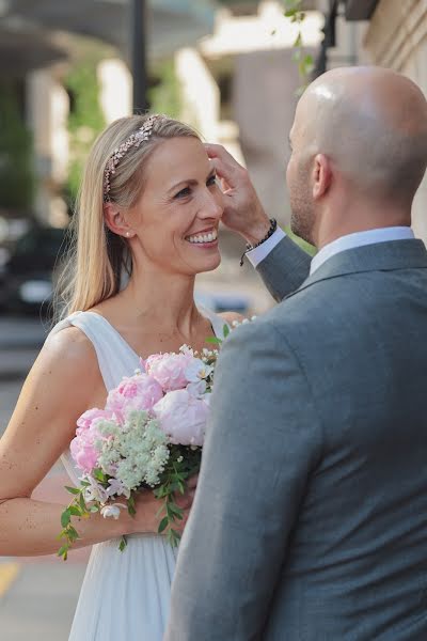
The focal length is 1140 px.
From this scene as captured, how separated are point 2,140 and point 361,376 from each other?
36.9 metres

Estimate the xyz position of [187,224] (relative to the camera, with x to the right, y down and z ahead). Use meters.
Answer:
(-0.07, -0.24, 2.88)

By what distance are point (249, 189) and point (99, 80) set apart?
40385mm

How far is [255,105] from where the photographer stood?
1317 centimetres

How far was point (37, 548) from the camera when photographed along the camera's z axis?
8.85ft

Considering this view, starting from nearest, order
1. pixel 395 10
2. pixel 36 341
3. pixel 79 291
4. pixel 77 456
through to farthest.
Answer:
pixel 77 456, pixel 79 291, pixel 395 10, pixel 36 341

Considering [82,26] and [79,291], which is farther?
[82,26]

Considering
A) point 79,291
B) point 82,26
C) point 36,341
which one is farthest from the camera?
point 82,26

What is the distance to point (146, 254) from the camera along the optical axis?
2982mm

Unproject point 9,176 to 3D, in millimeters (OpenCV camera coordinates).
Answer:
(-6842, -4805, 38156)

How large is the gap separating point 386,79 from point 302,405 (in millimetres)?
541

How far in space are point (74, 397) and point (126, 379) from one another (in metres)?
0.35

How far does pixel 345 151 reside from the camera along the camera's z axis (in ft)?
5.80

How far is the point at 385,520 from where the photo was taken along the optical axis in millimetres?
1758

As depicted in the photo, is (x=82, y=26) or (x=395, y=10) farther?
(x=82, y=26)

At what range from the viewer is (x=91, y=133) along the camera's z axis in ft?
131

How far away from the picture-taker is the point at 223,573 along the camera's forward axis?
1.72 metres

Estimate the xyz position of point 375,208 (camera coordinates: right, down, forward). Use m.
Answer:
(0.25, -0.18, 1.79)

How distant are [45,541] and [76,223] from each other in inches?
43.0

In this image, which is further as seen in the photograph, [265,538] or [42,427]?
[42,427]

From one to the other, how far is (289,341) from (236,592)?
391mm

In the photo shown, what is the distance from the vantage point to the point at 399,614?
70.2 inches

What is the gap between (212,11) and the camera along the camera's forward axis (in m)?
27.7
